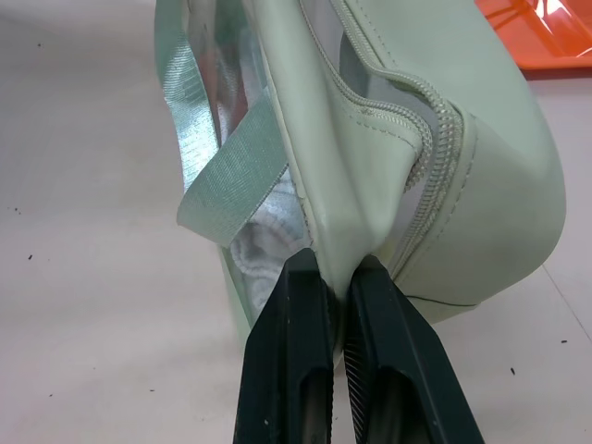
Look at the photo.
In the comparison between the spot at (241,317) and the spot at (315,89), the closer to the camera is the spot at (315,89).
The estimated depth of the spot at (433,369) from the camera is 6cm.
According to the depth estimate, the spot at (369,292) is 7cm from the camera.
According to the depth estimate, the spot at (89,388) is 18cm from the camera.
